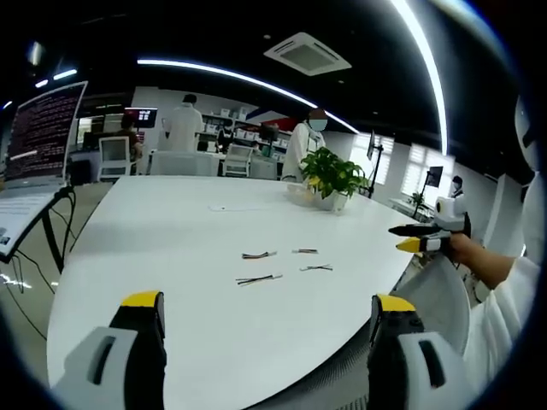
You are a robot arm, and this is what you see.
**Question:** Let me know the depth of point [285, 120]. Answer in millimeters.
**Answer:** 6110 mm from the camera.

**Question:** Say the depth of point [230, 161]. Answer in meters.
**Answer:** About 3.002 m.

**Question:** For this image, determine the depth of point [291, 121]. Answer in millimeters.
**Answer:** That's 6185 mm.

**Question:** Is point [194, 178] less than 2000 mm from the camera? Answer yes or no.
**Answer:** yes

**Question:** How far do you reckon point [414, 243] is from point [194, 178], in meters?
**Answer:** ~1.136 m

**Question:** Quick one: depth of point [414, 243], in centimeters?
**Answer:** Roughly 26.2 cm.

